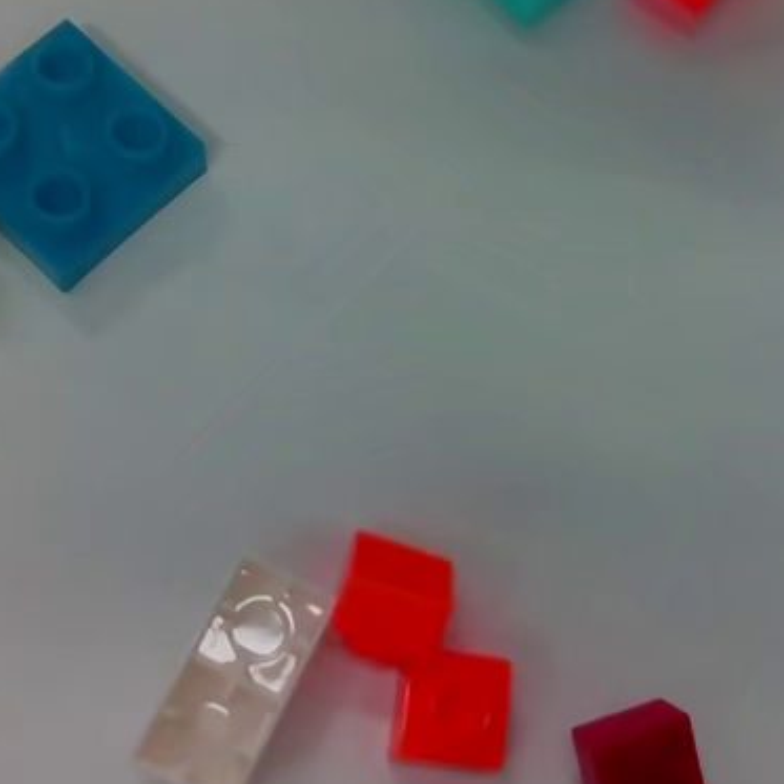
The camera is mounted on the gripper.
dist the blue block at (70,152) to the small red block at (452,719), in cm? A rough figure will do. Close to 10 centimetres.
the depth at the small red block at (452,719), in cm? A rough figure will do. Depth: 18 centimetres.
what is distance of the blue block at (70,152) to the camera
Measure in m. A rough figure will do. The blue block at (70,152) sits about 0.20 metres away.
